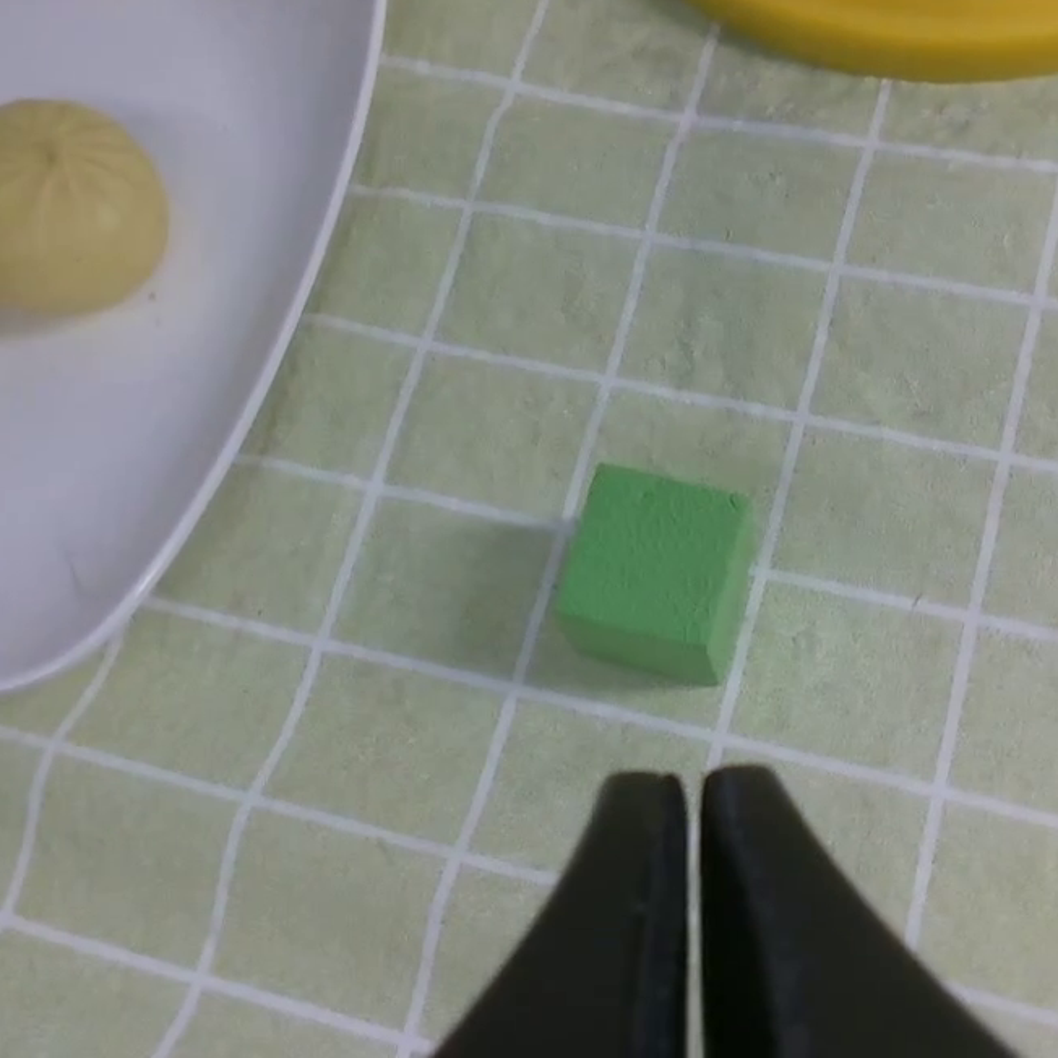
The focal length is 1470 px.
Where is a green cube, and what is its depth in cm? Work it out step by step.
Location: (648, 609)
Edges: (633, 668), (680, 480)
Size in pixels = √((680 − 633)² + (668 − 480)²) = 194 px
Actual size ≈ 4.3 cm
Distance = focal length × actual size / size in pixels = 1470 × 4.3 / 194 = 32.6 cm
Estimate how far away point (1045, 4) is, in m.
0.371
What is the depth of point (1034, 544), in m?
0.335
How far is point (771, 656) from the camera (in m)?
0.334
